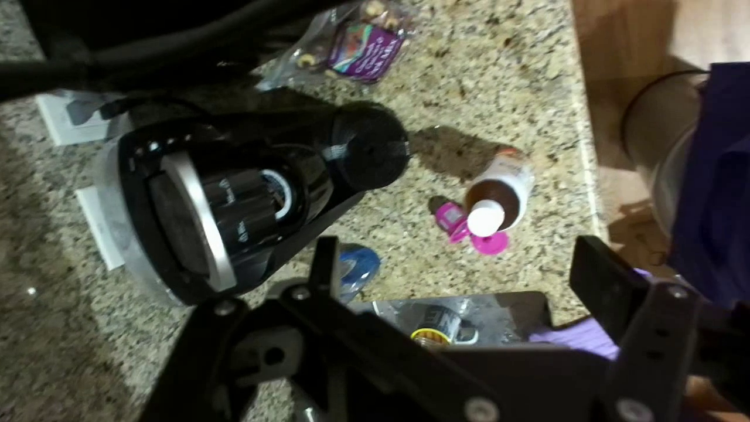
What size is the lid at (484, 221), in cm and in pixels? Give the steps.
True size ≈ 3.9 cm
Opposite edges: (477, 236), (494, 201)
Size in pixels = sqrt((494 - 477)^2 + (236 - 201)^2) = 39 px
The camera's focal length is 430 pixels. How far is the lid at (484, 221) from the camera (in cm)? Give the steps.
Depth = focal length * true size / size in pixels = 430 * 3.9 / 39 = 43.0 cm
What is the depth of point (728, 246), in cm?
59.1
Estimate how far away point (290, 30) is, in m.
0.46
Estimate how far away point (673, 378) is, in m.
0.08
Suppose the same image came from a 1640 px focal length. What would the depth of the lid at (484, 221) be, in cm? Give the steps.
Depth = focal length * true size / size in pixels = 1640 * 3.9 / 39 = 164.0 cm
